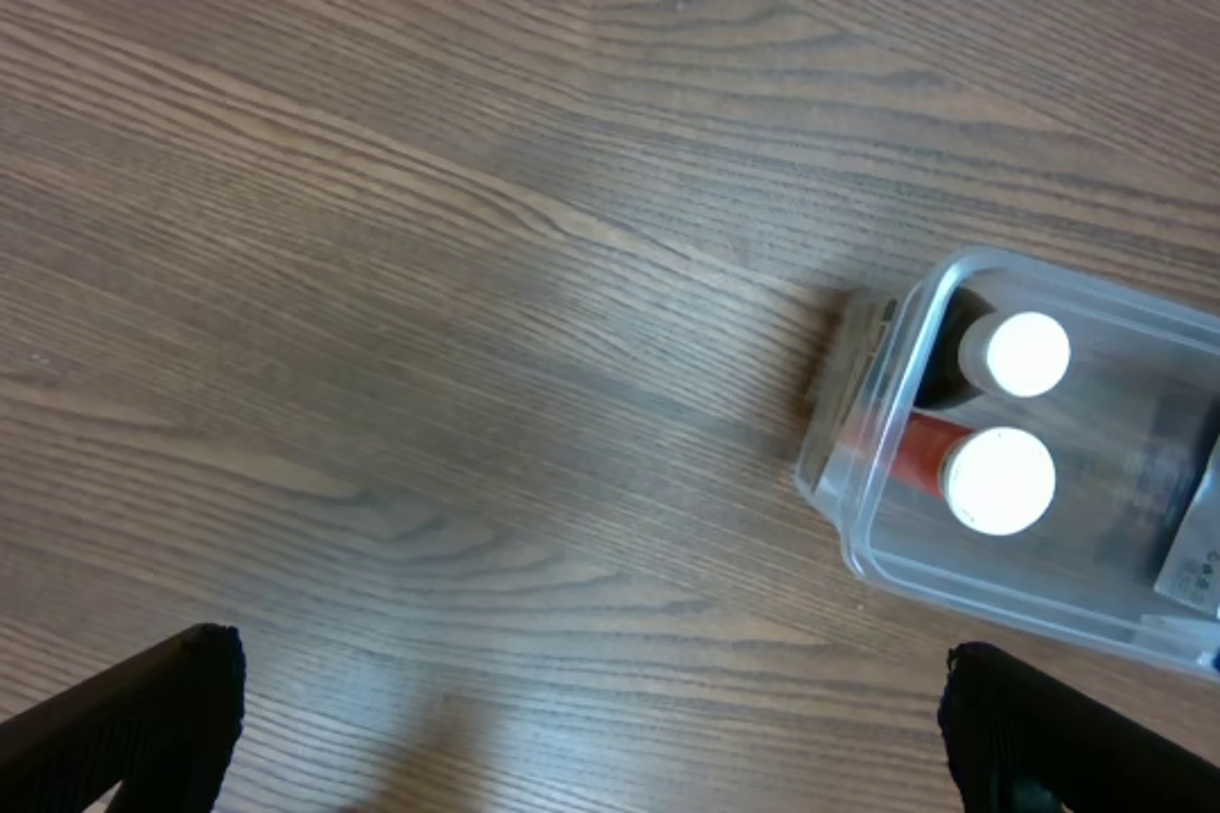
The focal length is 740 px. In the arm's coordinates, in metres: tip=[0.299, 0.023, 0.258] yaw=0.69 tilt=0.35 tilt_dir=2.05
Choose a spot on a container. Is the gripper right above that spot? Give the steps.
Container: at (1056, 579)
Where the gripper would land: (547, 417)
Error right in the image ≈ 0.270 m
Error up in the image ≈ -0.087 m
Image right, in the arm's axes = (cos(yaw), sin(yaw)) = (cos(0.69), sin(0.69)) = (0.771, 0.637)
Image up, in the arm's axes = (-sin(yaw), cos(yaw)) = (-0.637, 0.771)
Move = error right · image right + error up · image up = 0.270 · (0.771, 0.637) + (-0.087) · (-0.637, 0.771) = (0.264, 0.105) m
Goal = tip + move = (0.299, 0.023) + (0.264, 0.105) = (0.563, 0.128) m
Distance to move = √(0.264² + 0.105²) = 0.284 m
Lined up (within 0.02 m)? 0.284 ≥ 0.02, so no
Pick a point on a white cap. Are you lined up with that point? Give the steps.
White cap: at (997, 477)
Where the gripper would land: (547, 417)
Error right in the image ≈ 0.136 m
Error up in the image ≈ -0.001 m
Image right, in the arm's axes = (cos(yaw), sin(yaw)) = (cos(0.69), sin(0.69)) = (0.771, 0.637)
Image up, in the arm's axes = (-sin(yaw), cos(yaw)) = (-0.637, 0.771)
Move = error right · image right + error up · image up = 0.136 · (0.771, 0.637) + (-0.001) · (-0.637, 0.771) = (0.105, 0.086) m
Goal = tip + move = (0.299, 0.023) + (0.105, 0.086) = (0.404, 0.109) m
Distance to move = √(0.105² + 0.086²) = 0.136 m
Lined up (within 0.02 m)? 0.136 ≥ 0.02, so no
